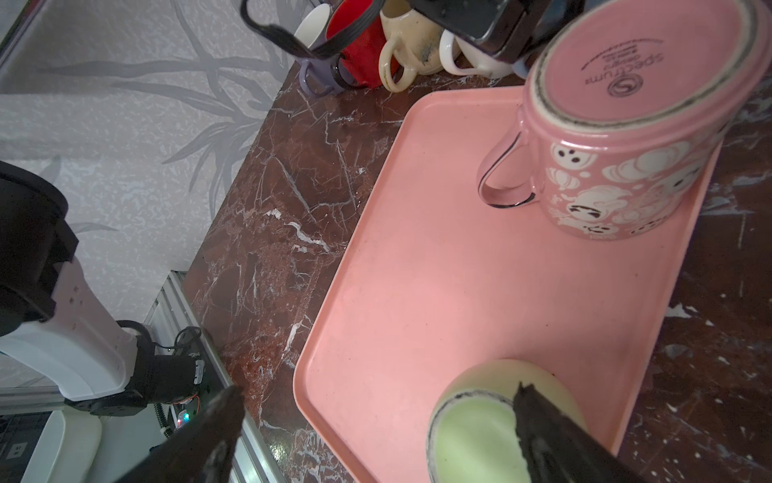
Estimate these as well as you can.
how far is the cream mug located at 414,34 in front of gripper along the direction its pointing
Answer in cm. Approx. 29.9 cm.
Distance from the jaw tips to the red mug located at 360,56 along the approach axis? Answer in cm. Roughly 37.5 cm.
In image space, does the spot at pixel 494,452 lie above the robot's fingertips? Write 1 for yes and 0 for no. 0.
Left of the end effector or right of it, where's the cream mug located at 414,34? Confirmed: right.
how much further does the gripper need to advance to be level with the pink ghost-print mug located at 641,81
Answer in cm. Roughly 7.6 cm.
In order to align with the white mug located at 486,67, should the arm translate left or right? That's right.
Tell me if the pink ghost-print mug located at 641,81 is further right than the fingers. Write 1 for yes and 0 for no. 1
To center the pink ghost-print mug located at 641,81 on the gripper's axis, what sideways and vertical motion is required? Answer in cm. Move the gripper 12.0 cm to the right and 9.3 cm up.
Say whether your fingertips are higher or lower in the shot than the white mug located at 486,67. The fingertips are lower in the shot.
